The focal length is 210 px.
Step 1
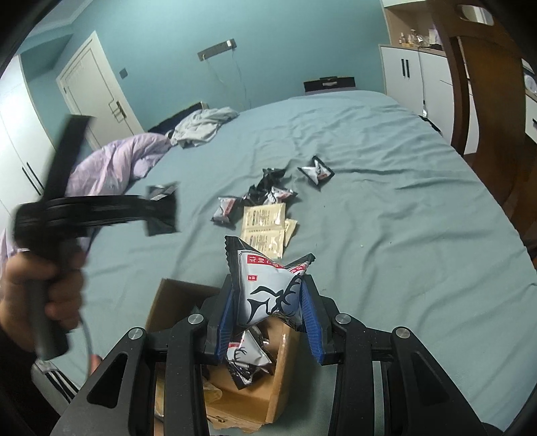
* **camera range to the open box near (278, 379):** 14 cm
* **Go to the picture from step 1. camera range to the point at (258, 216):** 35 cm
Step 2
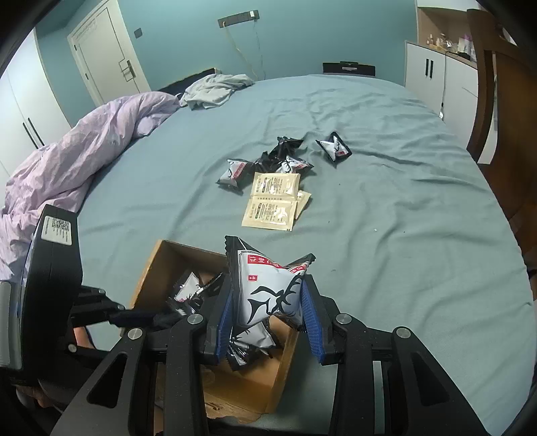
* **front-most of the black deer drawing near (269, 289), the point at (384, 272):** the black deer drawing near (269, 289)
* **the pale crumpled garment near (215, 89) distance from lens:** 68 cm
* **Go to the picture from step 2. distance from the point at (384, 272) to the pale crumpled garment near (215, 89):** 85 cm
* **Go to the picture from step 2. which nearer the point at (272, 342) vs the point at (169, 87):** the point at (272, 342)
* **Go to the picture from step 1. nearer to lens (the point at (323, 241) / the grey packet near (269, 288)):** the grey packet near (269, 288)
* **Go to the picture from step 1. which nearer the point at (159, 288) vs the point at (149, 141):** the point at (159, 288)
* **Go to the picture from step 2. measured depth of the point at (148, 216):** 36 cm
